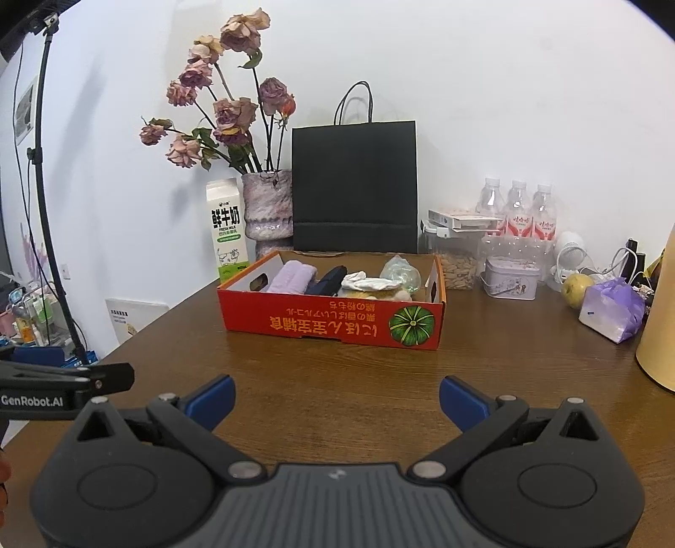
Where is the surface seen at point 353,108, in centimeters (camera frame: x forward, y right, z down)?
(59.2, 3.2, -43.0)

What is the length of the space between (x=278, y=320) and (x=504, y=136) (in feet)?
1.922

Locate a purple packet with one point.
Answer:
(612, 310)

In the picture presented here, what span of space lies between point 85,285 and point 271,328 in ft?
4.102

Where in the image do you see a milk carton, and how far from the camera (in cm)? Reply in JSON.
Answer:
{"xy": [226, 230], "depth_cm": 61.4}

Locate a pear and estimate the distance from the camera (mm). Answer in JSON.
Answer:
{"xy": [576, 289], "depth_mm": 452}

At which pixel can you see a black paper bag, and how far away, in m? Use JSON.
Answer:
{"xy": [355, 186], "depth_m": 0.561}

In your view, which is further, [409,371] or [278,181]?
[278,181]

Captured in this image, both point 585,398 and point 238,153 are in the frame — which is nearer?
point 585,398

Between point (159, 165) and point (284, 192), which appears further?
point (159, 165)

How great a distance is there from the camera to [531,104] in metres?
0.475

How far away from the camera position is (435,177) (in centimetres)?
61.1

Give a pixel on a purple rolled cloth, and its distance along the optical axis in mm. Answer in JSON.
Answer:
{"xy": [291, 277], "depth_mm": 490}

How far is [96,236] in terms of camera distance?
950mm

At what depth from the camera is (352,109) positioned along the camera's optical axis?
594mm

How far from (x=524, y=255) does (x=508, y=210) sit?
101 mm

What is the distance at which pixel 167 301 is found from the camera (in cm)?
96.0

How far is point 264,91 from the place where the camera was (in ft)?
1.470

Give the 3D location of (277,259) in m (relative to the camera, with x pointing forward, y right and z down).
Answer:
(0.629, -0.125, -0.091)

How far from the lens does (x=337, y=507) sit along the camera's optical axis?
46mm

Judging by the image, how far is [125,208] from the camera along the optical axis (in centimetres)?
85.9

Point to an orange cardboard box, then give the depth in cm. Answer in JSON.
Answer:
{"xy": [333, 323], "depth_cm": 41.4}

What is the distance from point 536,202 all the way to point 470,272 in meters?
0.233
